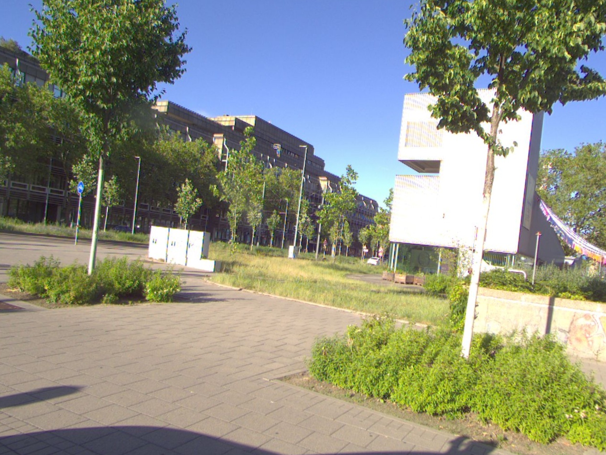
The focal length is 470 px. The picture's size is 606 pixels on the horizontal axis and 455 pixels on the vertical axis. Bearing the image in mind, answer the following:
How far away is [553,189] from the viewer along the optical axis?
75.6 metres

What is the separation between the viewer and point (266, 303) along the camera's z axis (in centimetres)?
999

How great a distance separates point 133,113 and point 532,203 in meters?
30.7

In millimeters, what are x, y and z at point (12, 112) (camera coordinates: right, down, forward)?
(-33352, -12530, 58613)

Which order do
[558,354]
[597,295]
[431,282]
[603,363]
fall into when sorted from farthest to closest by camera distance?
[431,282], [597,295], [603,363], [558,354]

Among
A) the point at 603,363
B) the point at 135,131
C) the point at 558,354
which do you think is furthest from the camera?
the point at 135,131

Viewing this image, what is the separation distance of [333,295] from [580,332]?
18.1ft

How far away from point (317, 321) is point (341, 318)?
2.72ft

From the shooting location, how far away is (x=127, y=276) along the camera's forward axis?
882 cm

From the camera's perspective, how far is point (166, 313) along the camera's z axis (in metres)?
7.92

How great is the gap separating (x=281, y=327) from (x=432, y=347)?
8.65 feet

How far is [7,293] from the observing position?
28.1 feet

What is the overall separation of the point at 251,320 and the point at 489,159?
4573mm

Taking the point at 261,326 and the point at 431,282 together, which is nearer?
the point at 261,326

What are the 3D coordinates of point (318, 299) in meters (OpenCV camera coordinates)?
(0.38, 1.65, 11.03)

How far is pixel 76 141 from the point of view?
63287mm

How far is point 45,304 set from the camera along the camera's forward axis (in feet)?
25.9

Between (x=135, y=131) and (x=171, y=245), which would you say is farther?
(x=171, y=245)

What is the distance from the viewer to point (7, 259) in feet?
47.8

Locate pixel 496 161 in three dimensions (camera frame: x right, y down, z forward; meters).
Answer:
(2.19, -0.72, 5.18)

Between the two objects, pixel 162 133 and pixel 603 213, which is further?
pixel 603 213

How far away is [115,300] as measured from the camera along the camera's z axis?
8145mm

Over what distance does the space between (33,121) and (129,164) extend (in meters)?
12.6
